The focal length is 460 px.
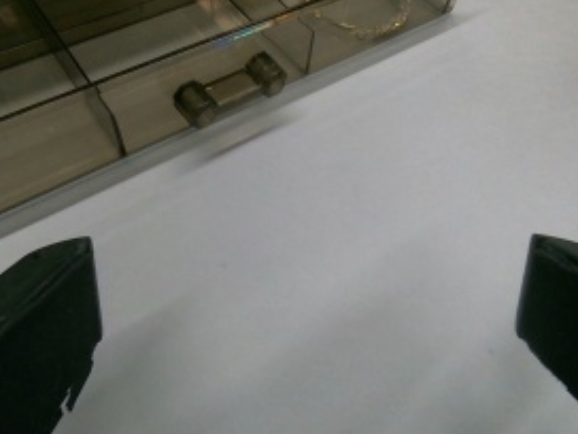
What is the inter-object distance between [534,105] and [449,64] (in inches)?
1.36

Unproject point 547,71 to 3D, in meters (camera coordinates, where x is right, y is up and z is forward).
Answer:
(0.101, 0.057, 0.189)

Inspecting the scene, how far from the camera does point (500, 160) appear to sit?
0.160m

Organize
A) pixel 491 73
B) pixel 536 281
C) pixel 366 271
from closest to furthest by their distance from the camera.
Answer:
1. pixel 536 281
2. pixel 366 271
3. pixel 491 73

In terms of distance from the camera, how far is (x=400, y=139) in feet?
0.527

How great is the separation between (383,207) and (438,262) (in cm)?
2.3

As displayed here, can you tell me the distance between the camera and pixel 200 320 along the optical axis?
0.118 meters

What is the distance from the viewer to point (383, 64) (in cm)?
18.2

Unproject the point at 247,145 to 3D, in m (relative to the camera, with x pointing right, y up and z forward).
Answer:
(-0.014, 0.023, 0.152)

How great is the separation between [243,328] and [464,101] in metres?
0.118

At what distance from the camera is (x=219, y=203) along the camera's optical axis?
0.456ft

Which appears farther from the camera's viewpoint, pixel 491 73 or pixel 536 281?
pixel 491 73

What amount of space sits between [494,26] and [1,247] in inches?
8.08

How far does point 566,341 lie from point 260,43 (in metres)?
0.110

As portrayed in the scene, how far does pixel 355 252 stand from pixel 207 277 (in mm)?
43

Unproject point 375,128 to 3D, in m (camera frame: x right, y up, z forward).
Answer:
(0.029, 0.030, 0.162)

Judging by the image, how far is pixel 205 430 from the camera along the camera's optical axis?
104 mm

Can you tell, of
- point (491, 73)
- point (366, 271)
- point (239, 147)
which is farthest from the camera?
point (491, 73)

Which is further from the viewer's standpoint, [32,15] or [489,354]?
[32,15]

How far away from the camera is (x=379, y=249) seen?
0.136 metres

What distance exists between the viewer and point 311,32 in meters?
0.153

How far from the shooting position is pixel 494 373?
0.390ft

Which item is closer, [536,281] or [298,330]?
[536,281]
